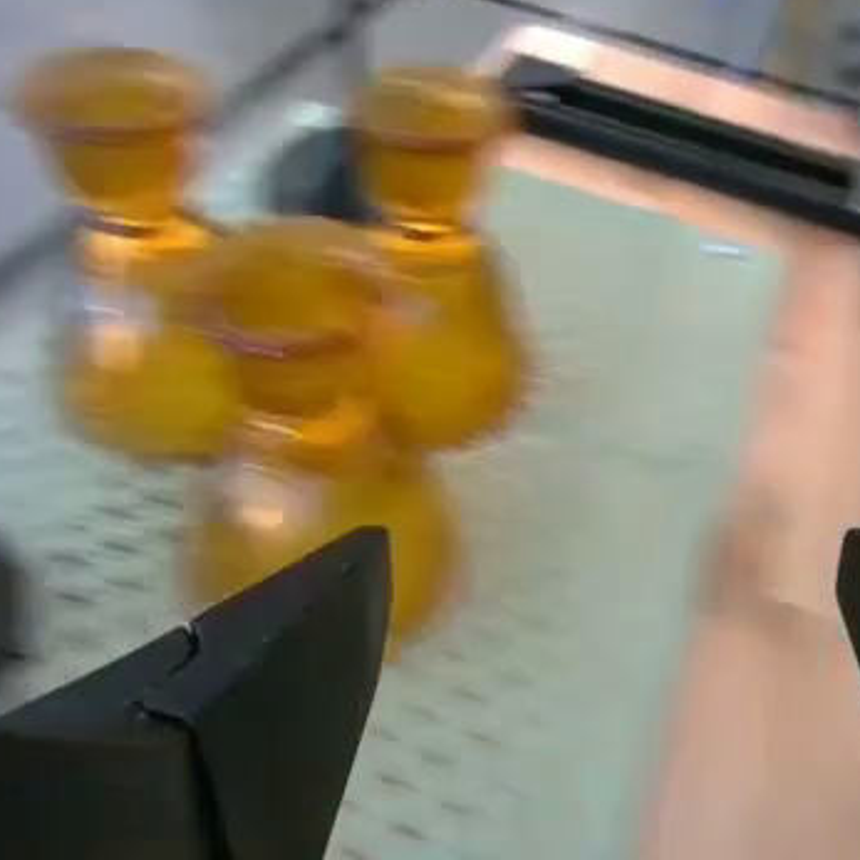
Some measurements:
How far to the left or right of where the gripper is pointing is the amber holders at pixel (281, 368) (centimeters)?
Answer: 5.8 cm left
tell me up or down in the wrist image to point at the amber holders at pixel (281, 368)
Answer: up
